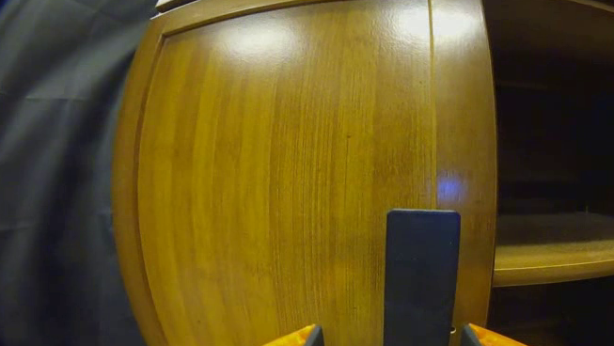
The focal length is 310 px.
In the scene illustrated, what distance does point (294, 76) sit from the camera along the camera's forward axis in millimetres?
195

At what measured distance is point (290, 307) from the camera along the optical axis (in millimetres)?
189

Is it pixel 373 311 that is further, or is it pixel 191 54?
pixel 191 54

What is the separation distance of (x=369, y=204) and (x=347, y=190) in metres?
0.017

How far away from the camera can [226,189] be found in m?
0.208

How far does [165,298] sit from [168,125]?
168mm

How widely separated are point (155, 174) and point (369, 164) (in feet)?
0.586

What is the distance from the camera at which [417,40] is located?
168 millimetres

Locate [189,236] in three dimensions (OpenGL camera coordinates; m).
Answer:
(-0.095, -0.053, -0.220)

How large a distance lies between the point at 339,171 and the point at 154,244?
0.592ft

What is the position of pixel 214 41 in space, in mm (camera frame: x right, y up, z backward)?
(-85, 122, -225)

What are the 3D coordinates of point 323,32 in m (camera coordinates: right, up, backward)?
(0.006, 0.111, -0.191)

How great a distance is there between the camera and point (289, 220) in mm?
190

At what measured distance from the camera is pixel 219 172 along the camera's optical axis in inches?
8.31

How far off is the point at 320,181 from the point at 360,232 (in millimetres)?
43

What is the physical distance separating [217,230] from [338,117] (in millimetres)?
123

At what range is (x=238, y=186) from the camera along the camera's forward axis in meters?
0.205

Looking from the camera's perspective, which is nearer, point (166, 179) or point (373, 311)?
point (373, 311)

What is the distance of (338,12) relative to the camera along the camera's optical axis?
189 millimetres

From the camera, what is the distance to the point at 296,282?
187 mm
